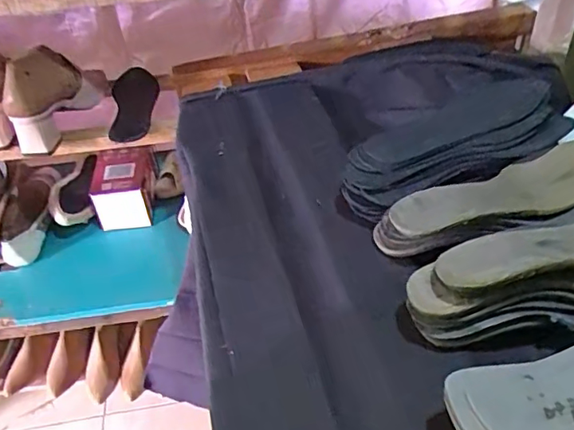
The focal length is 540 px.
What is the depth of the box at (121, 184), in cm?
102.1
